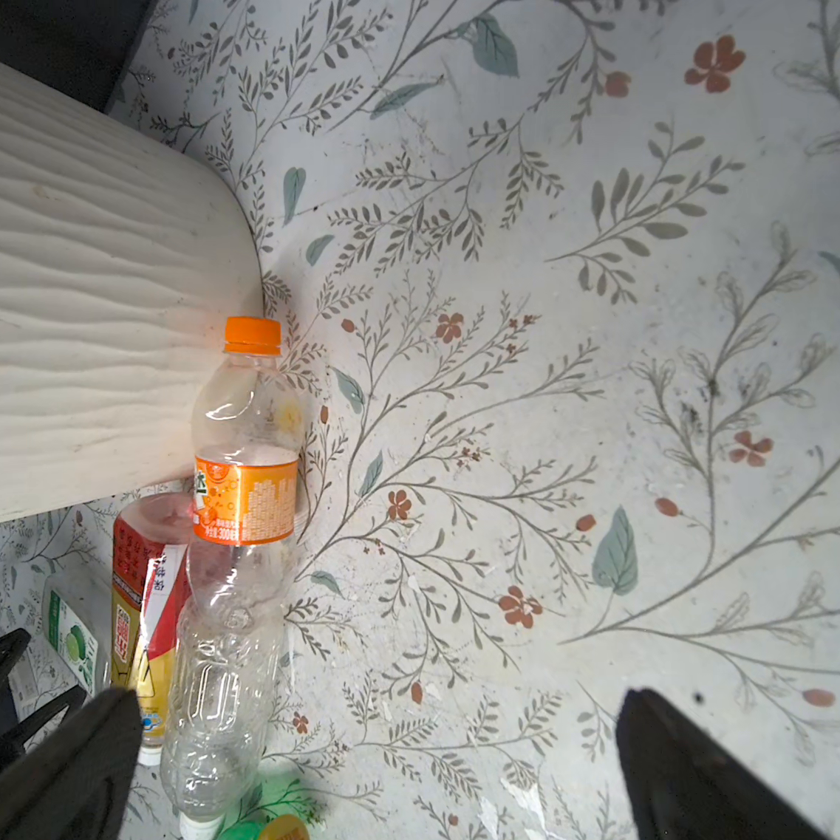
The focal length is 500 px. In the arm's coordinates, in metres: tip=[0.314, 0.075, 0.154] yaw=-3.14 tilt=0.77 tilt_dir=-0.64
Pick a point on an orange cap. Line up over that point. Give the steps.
Orange cap: at (255, 337)
Going straight down, the gripper lands at: (585, 552)
Error right in the picture ≈ -0.158 m
Error up in the picture ≈ 0.092 m
Picture right, in the arm's axes = (cos(yaw), sin(yaw)) = (cos(-3.14), sin(-3.14)) = (-1.000, -0.002)
Picture up, in the arm's axes = (-sin(yaw), cos(yaw)) = (0.002, -1.000)
Move = error right * picture right + error up * picture up = -0.158 * (-1.000, -0.002) + 0.092 * (0.002, -1.000) = (0.158, -0.092) m
Target = tip + move = (0.314, 0.075) + (0.158, -0.092) = (0.472, -0.017) m
Length of the move = sqrt(0.158^2 + (-0.092)^2) = 0.183 m
Lined up to begin with (within 0.02 m)? 0.183 >= 0.02, so no
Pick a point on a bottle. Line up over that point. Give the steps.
Bottle: at (245, 408)
Going straight down, the gripper lands at: (585, 552)
Error right in the picture ≈ -0.163 m
Error up in the picture ≈ 0.057 m
Picture right, in the arm's axes = (cos(yaw), sin(yaw)) = (cos(-3.14), sin(-3.14)) = (-1.000, -0.002)
Picture up, in the arm's axes = (-sin(yaw), cos(yaw)) = (0.002, -1.000)
Move = error right * picture right + error up * picture up = -0.163 * (-1.000, -0.002) + 0.057 * (0.002, -1.000) = (0.163, -0.057) m
Target = tip + move = (0.314, 0.075) + (0.163, -0.057) = (0.477, 0.018) m
Length of the move = sqrt(0.163^2 + (-0.057)^2) = 0.173 m
Lined up to begin with (within 0.02 m)? 0.173 >= 0.02, so no
